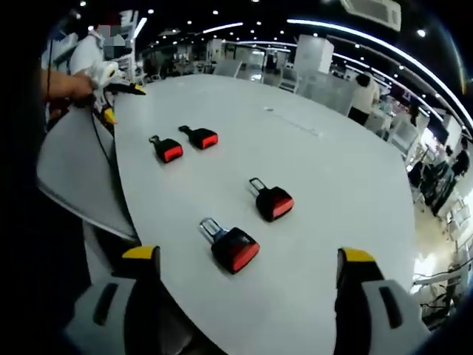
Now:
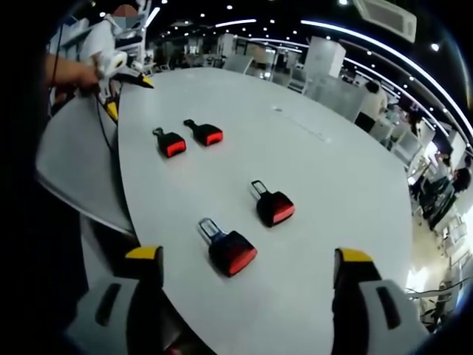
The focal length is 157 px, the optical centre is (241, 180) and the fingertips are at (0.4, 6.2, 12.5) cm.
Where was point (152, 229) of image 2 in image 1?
[154, 232]
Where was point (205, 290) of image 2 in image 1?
[210, 288]
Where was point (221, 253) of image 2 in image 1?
[224, 250]
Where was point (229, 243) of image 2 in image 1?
[231, 240]
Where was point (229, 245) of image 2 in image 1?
[231, 242]
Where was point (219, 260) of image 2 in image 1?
[222, 258]
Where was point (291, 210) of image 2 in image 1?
[290, 203]
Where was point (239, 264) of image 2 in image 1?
[243, 260]
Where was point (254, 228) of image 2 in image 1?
[254, 223]
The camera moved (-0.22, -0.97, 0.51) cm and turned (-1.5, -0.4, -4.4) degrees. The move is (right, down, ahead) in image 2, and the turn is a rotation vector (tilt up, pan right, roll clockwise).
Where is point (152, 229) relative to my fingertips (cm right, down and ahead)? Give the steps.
In image 1: (154, 232)
Lens distortion: too large to triangulate
Depth ≈ 19.6 cm
Right of the camera ≈ -13.1 cm
Down from the camera ≈ 7.2 cm
Offset = (right, down, depth) − fingertips = (-13.1, 7.2, 19.6) − (0.4, 6.2, 12.5) = (-13.5, 1.0, 7.1) cm
Between the fingers? no
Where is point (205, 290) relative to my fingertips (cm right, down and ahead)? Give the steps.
In image 1: (210, 288)
Lens distortion: too large to triangulate
Depth ≈ 15.4 cm
Right of the camera ≈ -4.4 cm
Down from the camera ≈ 13.4 cm
Offset = (right, down, depth) − fingertips = (-4.4, 13.4, 15.4) − (0.4, 6.2, 12.5) = (-4.8, 7.2, 2.9) cm
Between the fingers? no
